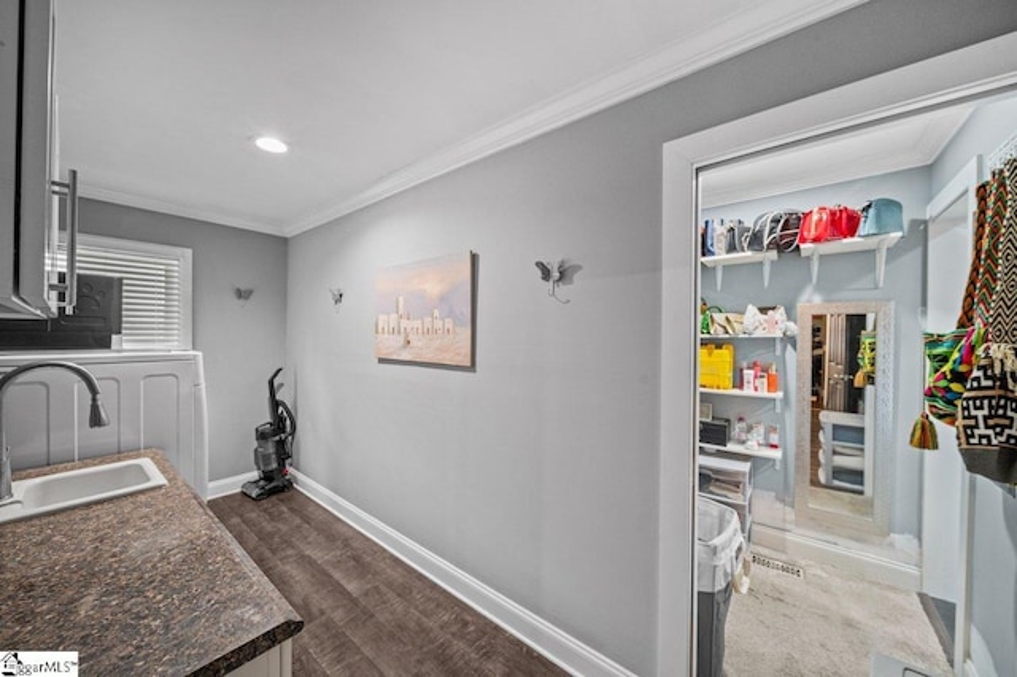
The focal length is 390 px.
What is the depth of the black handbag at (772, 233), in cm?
263.7
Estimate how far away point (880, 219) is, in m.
2.283
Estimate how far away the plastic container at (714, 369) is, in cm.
298.4
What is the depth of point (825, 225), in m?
2.430
